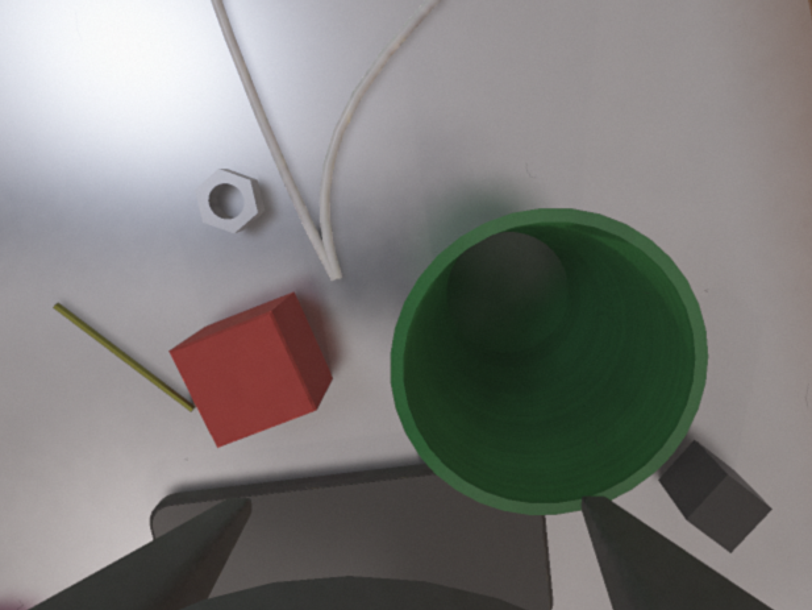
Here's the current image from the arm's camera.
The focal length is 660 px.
offset from gripper axis to the block @ 254,369	56 mm to the left, then 14 mm up
Euclidean distance to the phone from fingertips	112 mm
the driver bit target offset from fingertips	114 mm to the left, then 10 mm up, then 94 mm forward
approach-axis distance from the jaw tips to the block @ 713,497	72 mm
jaw tips to the nut forward along the gripper's pointing direction	90 mm
in-plane offset from the gripper's centerline to the cup	42 mm to the right, then 13 mm up
